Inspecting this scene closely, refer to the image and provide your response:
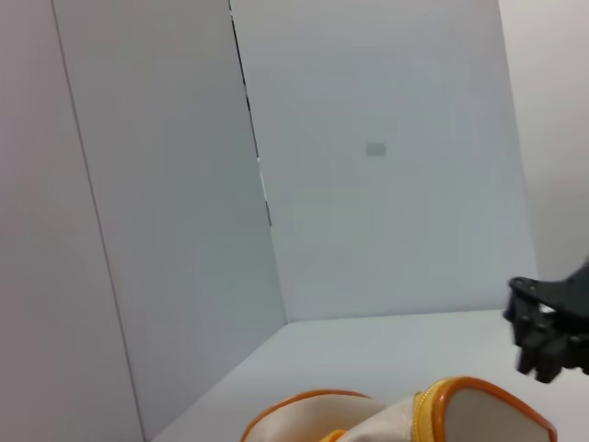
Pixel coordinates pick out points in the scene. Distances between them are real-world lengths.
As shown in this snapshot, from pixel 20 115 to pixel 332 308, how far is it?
0.600 m

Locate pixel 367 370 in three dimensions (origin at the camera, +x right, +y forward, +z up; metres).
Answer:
(0.100, 0.706, -0.185)

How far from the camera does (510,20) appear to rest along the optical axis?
155.6cm

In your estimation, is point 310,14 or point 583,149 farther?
point 583,149

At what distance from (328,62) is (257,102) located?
0.461 feet

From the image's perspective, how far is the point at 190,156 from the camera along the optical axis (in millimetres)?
777

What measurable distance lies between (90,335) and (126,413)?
0.316 ft

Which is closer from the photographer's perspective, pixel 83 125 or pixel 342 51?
pixel 83 125

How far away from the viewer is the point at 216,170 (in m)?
0.839

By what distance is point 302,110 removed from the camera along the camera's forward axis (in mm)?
939

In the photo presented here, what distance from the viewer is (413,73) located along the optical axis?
0.865 metres

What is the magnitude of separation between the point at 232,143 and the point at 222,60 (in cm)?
13.6

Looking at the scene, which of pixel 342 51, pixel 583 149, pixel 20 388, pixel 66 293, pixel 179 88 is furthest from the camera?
pixel 583 149

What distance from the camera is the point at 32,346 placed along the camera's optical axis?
49.7 cm

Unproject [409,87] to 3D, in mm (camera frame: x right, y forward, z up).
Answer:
(188, 870, 210)

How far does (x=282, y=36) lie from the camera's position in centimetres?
93.6

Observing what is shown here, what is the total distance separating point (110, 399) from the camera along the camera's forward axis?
0.574 meters

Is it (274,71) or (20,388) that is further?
(274,71)

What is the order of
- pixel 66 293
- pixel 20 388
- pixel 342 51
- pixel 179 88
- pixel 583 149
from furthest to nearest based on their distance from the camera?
pixel 583 149 > pixel 342 51 > pixel 179 88 > pixel 66 293 > pixel 20 388

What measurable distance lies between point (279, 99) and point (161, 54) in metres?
0.252

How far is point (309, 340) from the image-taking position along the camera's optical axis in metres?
0.871

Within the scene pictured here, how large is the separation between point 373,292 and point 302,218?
0.566ft

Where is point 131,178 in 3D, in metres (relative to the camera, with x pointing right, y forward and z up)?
(-0.183, 0.654, 0.053)
